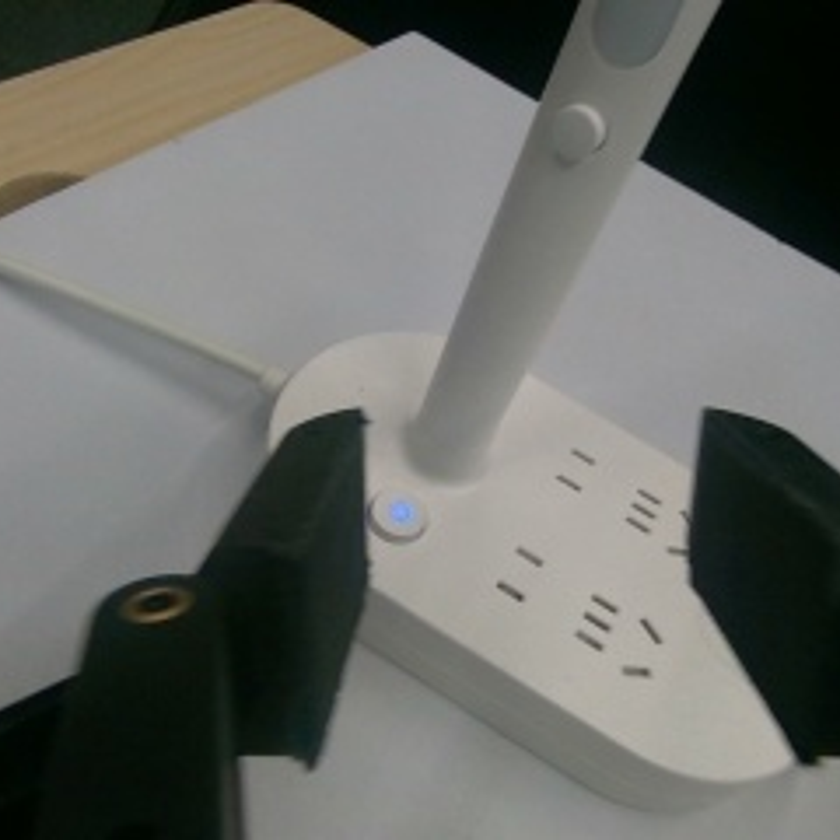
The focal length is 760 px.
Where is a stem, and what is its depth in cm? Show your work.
Pixel: (509, 295)
Edges: (501, 201), (589, 246)
Size in pixels = sqrt((589 - 501)^2 + (246 - 201)^2) = 99 px
Actual size ≈ 2.0 cm
Distance = focal length * actual size / size in pixels = 760 * 2.0 / 99 = 15.4 cm
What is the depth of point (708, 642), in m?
0.210
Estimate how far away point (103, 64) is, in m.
0.394
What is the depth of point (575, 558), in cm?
21.6
